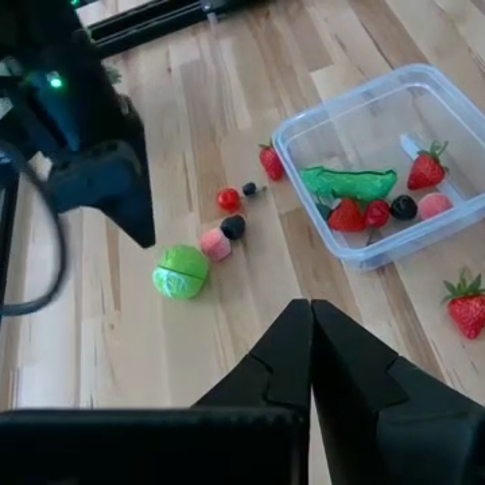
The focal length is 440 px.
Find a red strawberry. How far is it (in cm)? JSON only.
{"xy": [268, 159], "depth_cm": 45.8}
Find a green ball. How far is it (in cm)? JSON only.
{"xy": [182, 267], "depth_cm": 40.5}
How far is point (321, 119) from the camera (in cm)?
42.7
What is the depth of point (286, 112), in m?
0.523
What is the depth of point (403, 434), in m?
0.051
